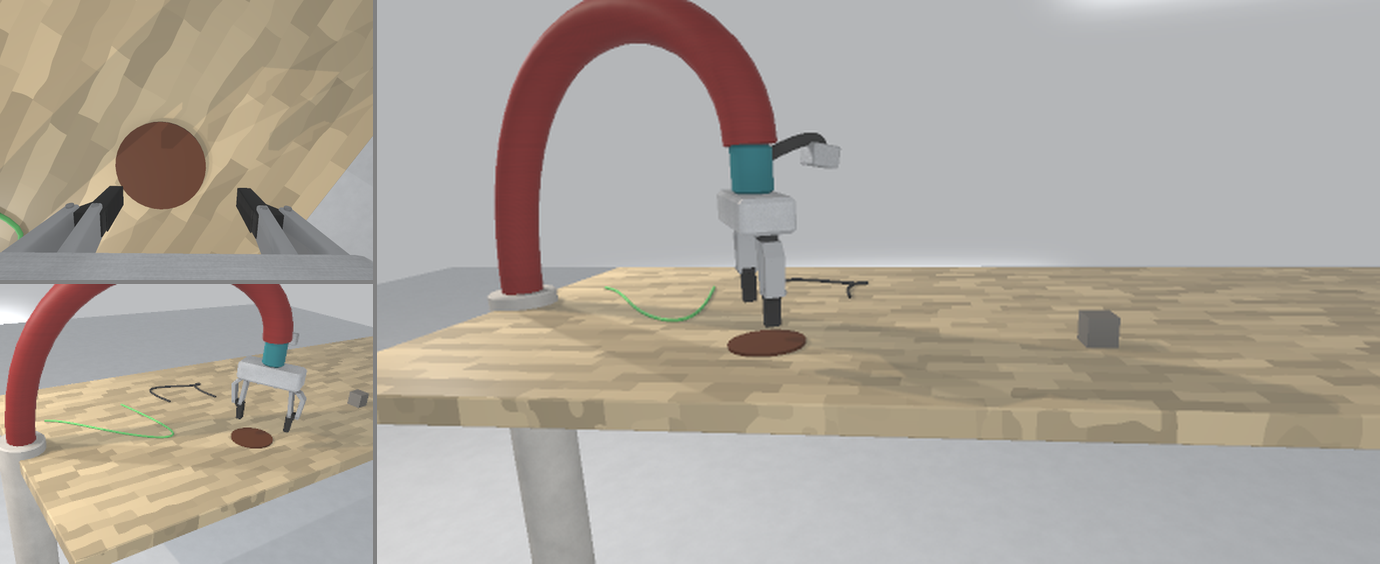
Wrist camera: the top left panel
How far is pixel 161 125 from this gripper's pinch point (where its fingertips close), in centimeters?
6.9

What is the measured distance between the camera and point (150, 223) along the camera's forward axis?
0.214 metres

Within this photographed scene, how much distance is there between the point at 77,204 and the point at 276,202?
0.676 ft

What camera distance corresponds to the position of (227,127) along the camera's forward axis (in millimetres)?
196

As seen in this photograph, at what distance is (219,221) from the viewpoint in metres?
0.212

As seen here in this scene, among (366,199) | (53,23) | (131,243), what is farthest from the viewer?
(366,199)

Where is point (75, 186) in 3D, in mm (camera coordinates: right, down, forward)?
(-114, 48, 208)

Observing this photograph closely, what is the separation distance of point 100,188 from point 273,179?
175mm

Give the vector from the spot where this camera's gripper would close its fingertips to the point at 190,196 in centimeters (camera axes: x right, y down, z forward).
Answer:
(0.9, 1.3, 4.3)

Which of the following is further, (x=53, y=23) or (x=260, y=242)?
(x=53, y=23)

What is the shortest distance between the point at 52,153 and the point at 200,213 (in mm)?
162

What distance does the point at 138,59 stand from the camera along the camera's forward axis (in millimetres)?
186

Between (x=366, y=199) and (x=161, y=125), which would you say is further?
(x=366, y=199)

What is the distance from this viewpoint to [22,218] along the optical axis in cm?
21.5

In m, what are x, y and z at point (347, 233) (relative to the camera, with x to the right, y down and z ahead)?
(0.819, 0.477, 1.036)

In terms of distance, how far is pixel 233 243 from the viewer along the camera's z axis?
216mm

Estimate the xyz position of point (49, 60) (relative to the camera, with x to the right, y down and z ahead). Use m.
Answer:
(-0.127, -0.074, 0.188)

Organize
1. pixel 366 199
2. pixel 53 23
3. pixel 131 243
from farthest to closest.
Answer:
pixel 366 199 > pixel 131 243 > pixel 53 23

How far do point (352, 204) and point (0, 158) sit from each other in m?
1.327

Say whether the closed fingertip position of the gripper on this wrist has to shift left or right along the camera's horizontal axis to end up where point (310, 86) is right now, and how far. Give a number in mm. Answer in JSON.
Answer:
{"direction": "right", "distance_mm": 120}

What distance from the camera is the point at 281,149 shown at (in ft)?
0.651

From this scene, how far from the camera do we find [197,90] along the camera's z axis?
0.190 metres

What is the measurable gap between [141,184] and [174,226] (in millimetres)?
58

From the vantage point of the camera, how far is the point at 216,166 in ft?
0.664

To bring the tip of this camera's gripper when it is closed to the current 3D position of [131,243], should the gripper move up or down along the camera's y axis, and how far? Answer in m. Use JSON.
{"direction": "down", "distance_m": 0.067}

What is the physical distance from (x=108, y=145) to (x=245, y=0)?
0.598 ft

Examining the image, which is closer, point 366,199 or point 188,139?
point 188,139
